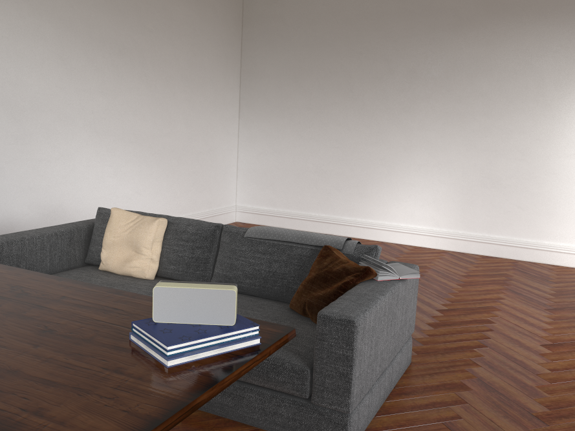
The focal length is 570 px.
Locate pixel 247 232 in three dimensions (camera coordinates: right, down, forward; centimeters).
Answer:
(-26, 11, 377)

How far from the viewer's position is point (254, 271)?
145 inches

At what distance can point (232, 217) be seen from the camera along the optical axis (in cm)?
841

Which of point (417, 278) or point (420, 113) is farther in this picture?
point (420, 113)

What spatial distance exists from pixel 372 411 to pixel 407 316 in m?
0.70

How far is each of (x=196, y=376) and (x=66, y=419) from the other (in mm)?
383

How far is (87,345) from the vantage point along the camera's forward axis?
1.82 m

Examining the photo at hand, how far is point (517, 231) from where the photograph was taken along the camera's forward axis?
22.5ft

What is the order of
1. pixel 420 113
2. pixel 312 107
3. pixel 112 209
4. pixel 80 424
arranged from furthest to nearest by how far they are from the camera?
pixel 312 107
pixel 420 113
pixel 112 209
pixel 80 424

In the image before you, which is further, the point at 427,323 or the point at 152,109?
the point at 152,109

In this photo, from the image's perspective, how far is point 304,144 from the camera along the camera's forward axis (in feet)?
25.9

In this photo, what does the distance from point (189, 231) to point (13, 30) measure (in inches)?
97.3

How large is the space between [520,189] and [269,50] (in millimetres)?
3772

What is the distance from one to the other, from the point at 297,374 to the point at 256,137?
5.85m

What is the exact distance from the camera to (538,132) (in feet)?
21.7

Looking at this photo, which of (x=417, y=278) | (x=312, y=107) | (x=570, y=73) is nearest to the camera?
(x=417, y=278)

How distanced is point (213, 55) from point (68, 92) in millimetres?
2548

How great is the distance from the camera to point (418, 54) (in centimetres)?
709

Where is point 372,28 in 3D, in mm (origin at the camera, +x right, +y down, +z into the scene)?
(1083, -2381, 7291)

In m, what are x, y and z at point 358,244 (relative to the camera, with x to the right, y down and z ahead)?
(0.43, 0.18, 3.51)

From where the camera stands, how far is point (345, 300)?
2.76m

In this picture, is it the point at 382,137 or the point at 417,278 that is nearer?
the point at 417,278

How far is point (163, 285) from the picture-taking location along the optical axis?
74.0 inches
